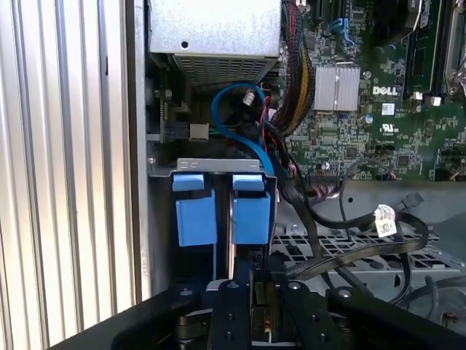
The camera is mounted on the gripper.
The way the small white tag @ (384, 213) must go, vertically in the frame, to land at the motherboard @ (406, 124) is up.
Against the motherboard @ (406, 124), in depth from the camera, the small white tag @ (384, 213) is closer.
To be horizontally centred in the photo, the small white tag @ (384, 213) would need to move left.
